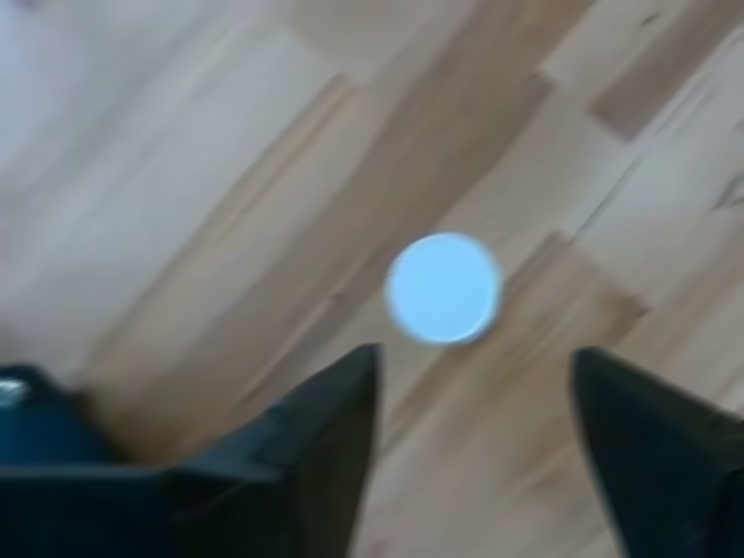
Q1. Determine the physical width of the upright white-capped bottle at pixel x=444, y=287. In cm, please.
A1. Around 2.7 centimeters.

